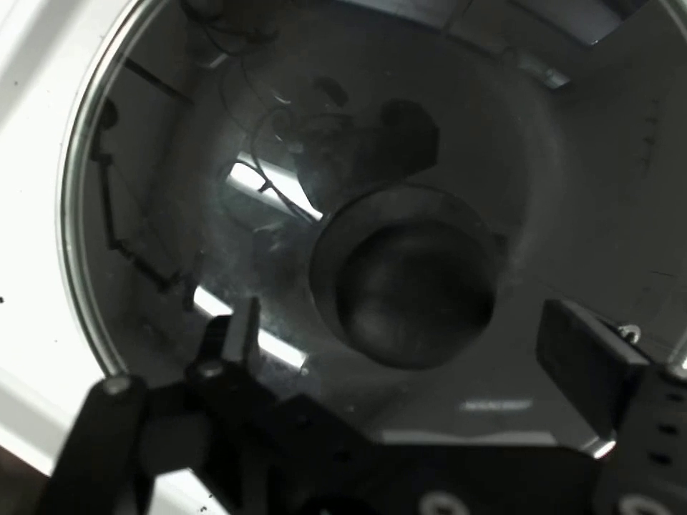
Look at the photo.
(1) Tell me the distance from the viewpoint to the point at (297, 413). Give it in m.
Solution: around 0.093 metres
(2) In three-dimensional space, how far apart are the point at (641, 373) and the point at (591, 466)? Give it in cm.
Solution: around 4.2 centimetres
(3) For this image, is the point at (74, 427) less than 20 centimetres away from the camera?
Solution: yes
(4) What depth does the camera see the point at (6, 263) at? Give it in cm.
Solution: around 30.1 centimetres
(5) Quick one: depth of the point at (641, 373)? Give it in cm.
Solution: around 12.6 centimetres
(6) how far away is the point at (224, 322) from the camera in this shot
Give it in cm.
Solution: around 14.1 centimetres
